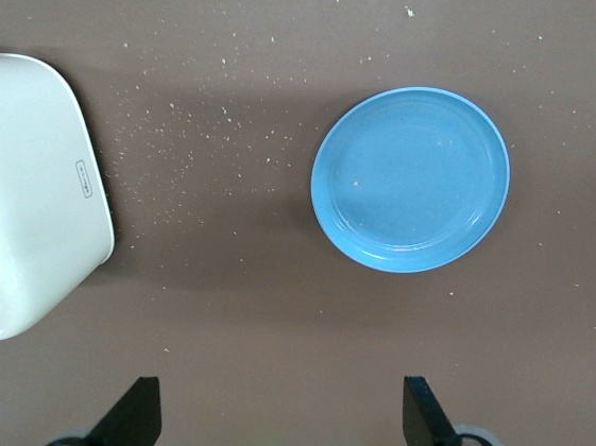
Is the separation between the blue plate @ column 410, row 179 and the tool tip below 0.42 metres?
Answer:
Yes.
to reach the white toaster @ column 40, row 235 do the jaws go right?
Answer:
No.
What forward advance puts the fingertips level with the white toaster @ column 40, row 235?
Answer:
~0.186 metres.
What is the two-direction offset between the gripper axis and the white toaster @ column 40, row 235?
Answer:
Left by 0.218 metres and up by 0.041 metres.
